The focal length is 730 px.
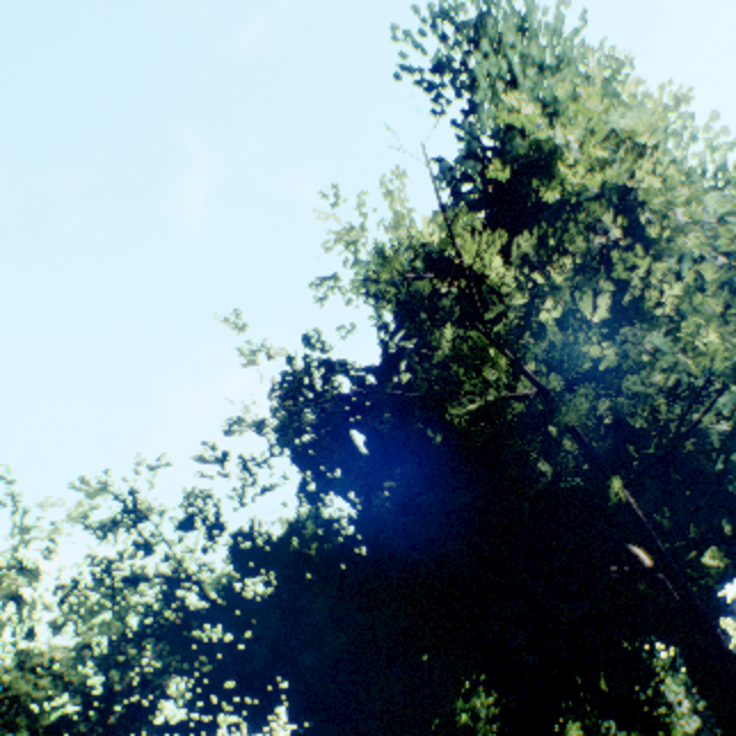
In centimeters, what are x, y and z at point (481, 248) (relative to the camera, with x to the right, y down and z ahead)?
(275, -281, 1707)

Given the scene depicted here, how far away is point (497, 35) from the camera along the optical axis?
1145 inches

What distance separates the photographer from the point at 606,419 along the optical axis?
62.3 feet

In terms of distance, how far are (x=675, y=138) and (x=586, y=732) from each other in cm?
5612

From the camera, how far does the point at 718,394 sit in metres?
17.2

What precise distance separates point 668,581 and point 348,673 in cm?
1165

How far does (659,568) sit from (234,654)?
40.2ft

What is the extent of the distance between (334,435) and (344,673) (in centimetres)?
911

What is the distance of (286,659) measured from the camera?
22.1 meters

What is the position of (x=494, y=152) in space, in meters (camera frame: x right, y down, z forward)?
(5.48, -9.02, 30.50)

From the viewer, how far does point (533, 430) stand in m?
16.3

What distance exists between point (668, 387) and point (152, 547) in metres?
14.7

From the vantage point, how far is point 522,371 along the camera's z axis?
1563 centimetres

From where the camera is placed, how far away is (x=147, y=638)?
24.8 metres

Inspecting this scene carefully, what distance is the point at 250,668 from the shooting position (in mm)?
20868

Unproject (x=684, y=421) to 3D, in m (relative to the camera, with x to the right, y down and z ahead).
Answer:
(8.54, 1.43, 18.48)

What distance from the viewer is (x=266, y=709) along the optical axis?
23.3m
